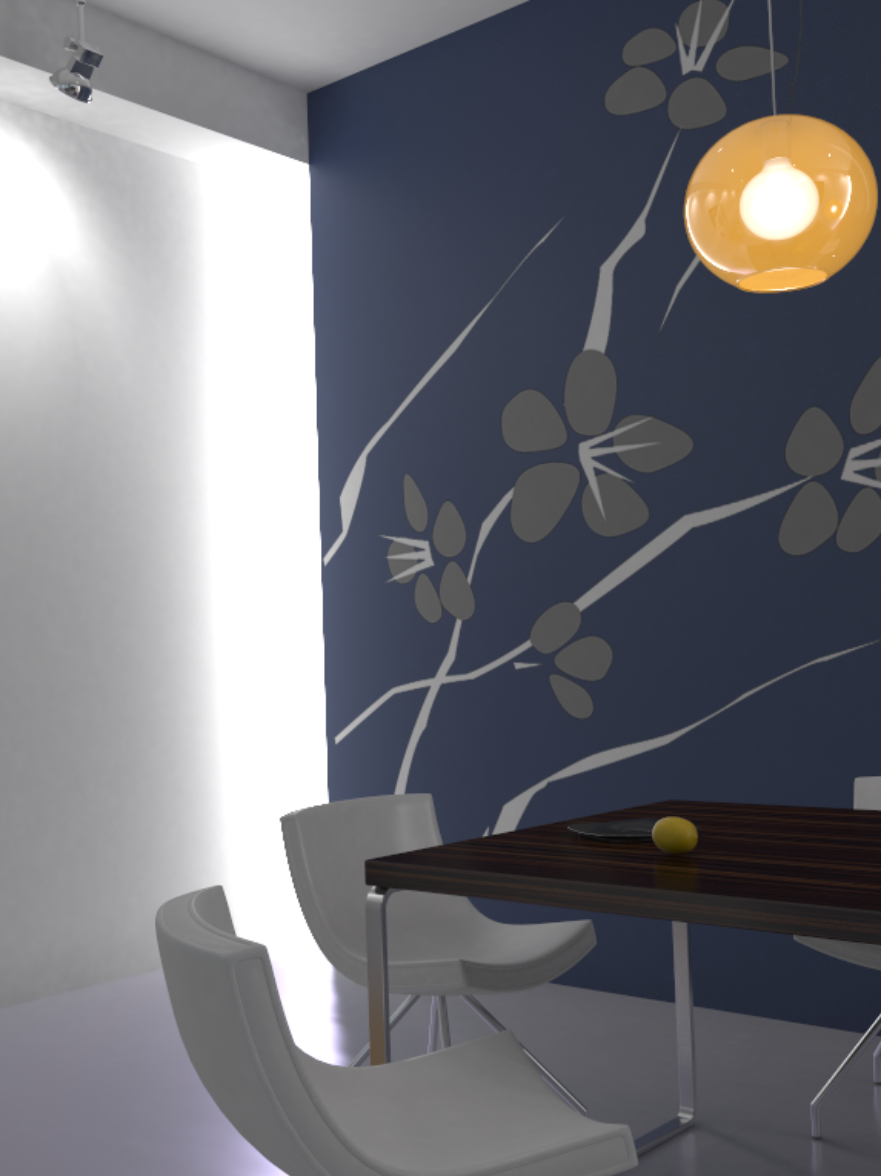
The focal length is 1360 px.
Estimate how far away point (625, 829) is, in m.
2.756
